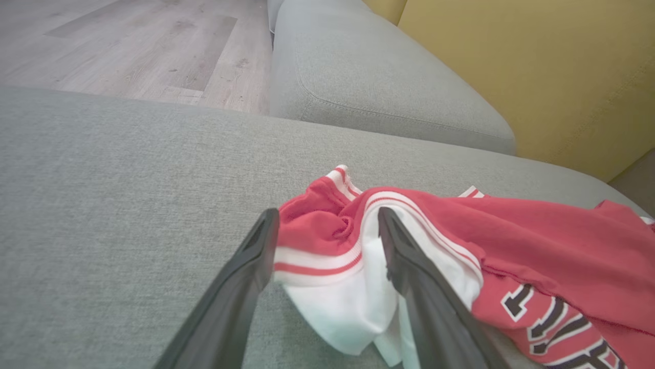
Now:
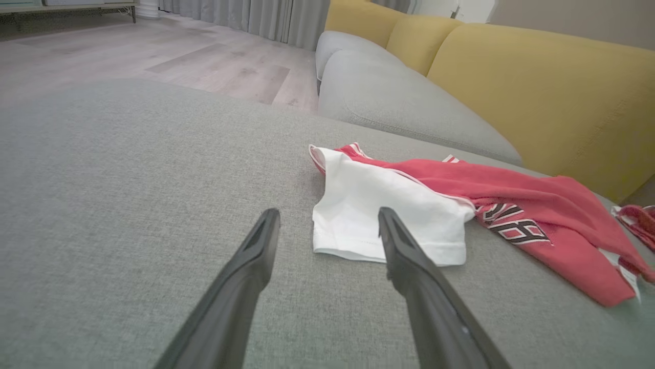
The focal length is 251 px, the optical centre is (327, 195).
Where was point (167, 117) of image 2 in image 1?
out of view
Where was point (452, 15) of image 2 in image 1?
out of view
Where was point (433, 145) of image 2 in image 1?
[425, 155]
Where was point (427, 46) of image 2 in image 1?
out of view
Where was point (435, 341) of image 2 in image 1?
on the gripper
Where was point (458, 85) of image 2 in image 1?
[436, 37]
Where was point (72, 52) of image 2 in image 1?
out of view
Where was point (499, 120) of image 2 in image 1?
[485, 83]
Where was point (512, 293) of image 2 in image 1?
out of view
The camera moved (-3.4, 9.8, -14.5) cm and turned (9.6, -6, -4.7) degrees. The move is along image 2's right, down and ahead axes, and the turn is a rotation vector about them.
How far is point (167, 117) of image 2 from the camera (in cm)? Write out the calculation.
Match in image 1: out of view, so can't triangulate
Estimated depth: about 28.2 cm
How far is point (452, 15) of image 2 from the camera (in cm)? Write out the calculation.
Match in image 1: out of view, so can't triangulate
Estimated depth: about 194.2 cm
